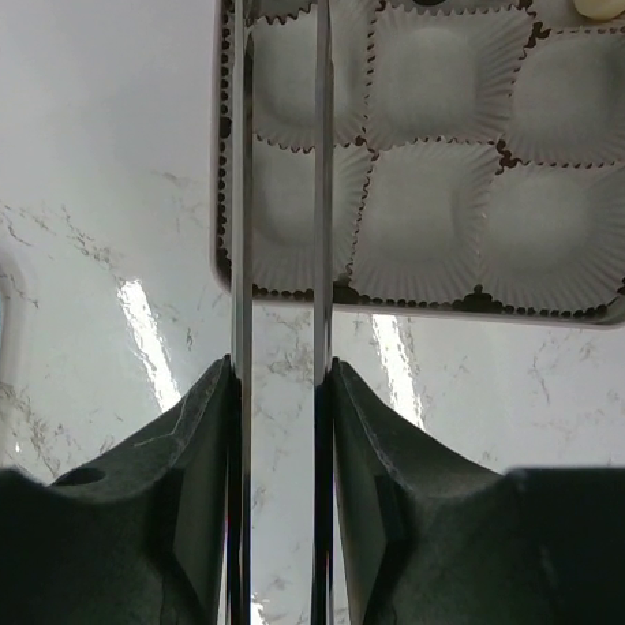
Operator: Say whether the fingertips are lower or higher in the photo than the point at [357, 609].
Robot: In the photo, the fingertips appear higher than the point at [357, 609].
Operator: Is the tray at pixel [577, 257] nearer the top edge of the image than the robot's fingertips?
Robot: Yes.
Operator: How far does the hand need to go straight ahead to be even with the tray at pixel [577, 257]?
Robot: 99 mm along the approach axis.
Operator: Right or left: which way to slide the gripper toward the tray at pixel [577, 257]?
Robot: Right, that's it.
